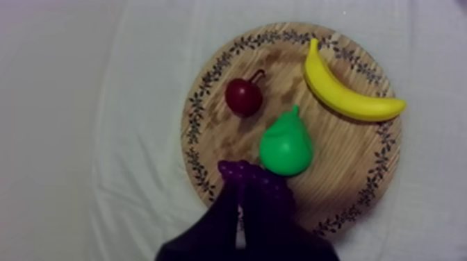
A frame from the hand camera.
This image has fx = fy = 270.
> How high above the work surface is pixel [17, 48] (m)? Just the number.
0.218
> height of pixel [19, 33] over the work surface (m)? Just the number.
0.222
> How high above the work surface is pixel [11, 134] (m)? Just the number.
0.197
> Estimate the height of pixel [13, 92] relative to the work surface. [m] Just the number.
0.206
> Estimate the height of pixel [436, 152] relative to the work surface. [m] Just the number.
0.000
